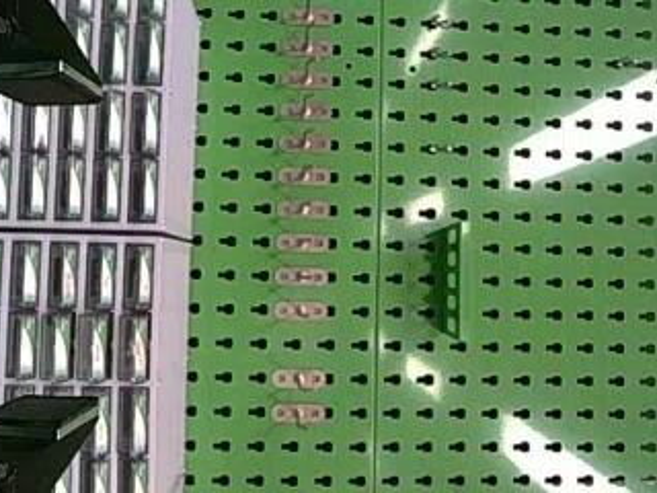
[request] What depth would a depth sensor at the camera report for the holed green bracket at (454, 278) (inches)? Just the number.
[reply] 24.3
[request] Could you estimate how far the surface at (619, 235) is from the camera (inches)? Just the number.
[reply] 27.6
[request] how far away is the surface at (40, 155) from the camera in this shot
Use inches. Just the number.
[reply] 19.1
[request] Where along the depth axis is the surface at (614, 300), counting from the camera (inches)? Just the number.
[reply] 27.3
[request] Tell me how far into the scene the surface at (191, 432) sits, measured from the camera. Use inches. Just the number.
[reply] 24.7
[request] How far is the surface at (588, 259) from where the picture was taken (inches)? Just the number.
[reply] 27.3
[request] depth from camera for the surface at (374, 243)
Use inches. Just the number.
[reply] 26.3
